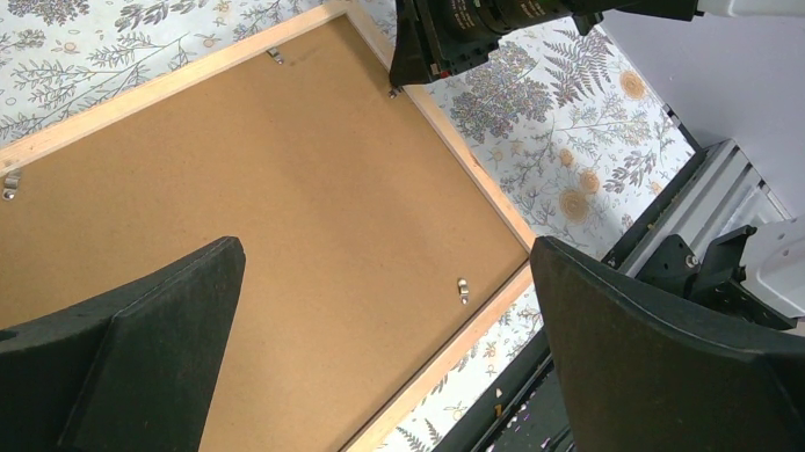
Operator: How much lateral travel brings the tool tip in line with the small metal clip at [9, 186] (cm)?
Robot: It comes to 27.6 centimetres left.
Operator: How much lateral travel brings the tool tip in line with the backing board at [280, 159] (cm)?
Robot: It comes to 10.0 centimetres left.
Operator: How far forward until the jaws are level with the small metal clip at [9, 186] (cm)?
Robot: 14.2 centimetres along the approach axis.
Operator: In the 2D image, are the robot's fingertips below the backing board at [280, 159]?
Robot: Yes.
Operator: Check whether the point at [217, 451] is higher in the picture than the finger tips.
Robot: No.
